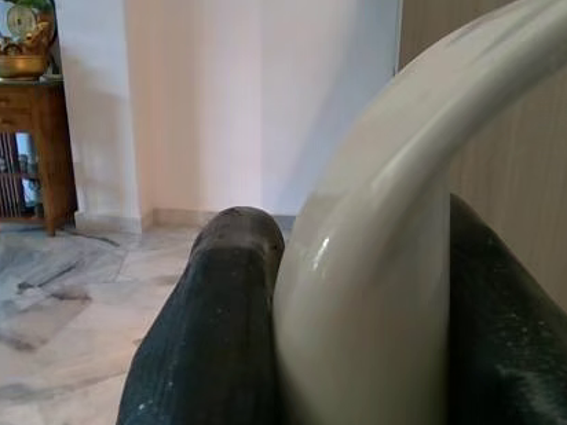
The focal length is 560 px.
<question>From the camera, how far is the spot at (307, 420)?
A. 0.062 m B. 0.029 m</question>
<answer>A</answer>
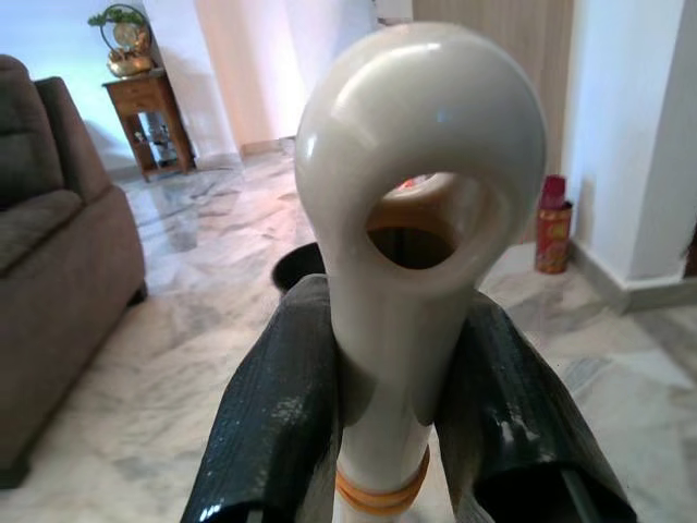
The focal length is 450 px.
<question>From the camera, how far is the spot at (437, 196)?
A. 0.036 m B. 0.069 m C. 0.019 m</question>
<answer>B</answer>
